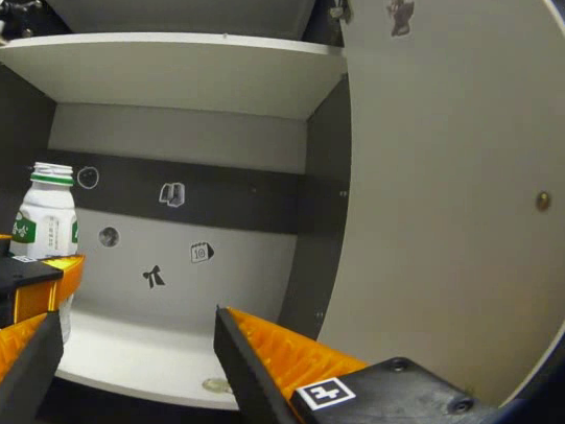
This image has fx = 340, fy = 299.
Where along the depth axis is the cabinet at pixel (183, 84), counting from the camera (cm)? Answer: 44.4
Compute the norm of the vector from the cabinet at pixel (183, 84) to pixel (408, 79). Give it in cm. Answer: 34.7
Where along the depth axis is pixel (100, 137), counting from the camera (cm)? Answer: 51.3
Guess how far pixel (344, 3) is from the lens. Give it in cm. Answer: 31.3
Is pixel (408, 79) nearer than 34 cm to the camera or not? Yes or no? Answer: yes
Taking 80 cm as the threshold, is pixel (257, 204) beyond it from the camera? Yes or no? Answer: no
